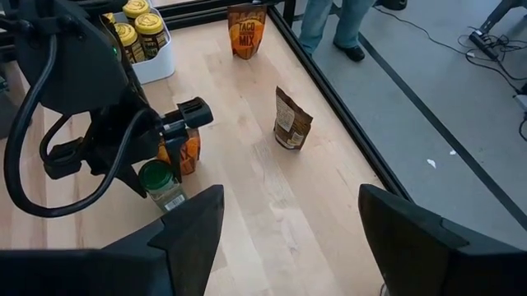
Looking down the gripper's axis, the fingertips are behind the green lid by 21.3cm.
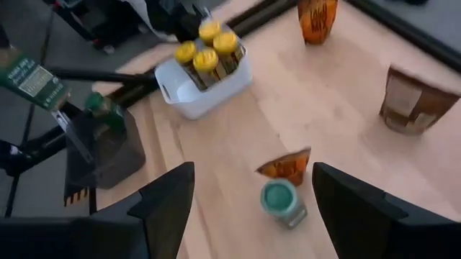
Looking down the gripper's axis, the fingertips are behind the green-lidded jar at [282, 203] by 13.3cm.
